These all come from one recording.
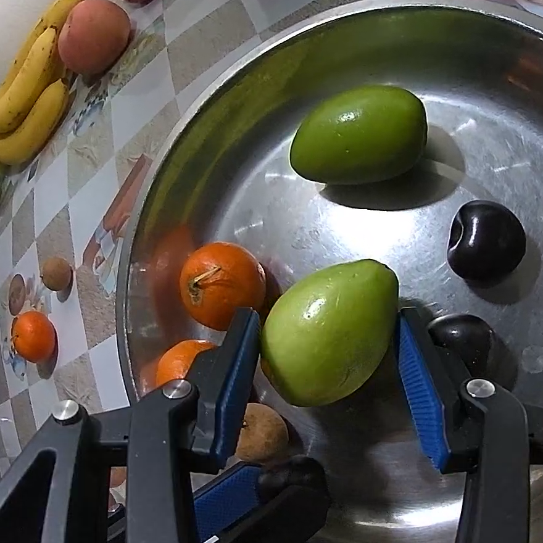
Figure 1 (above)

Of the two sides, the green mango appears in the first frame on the right.
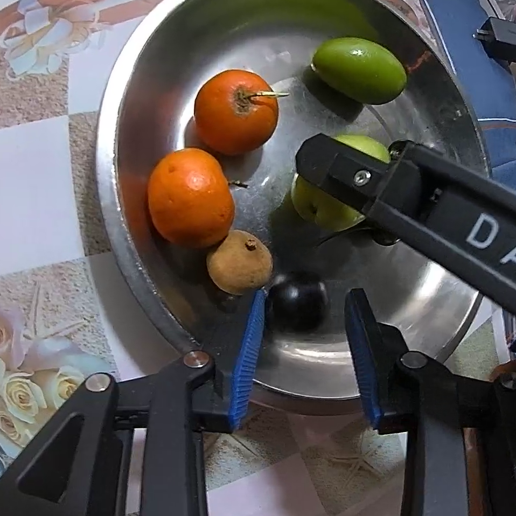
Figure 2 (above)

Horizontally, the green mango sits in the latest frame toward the right.
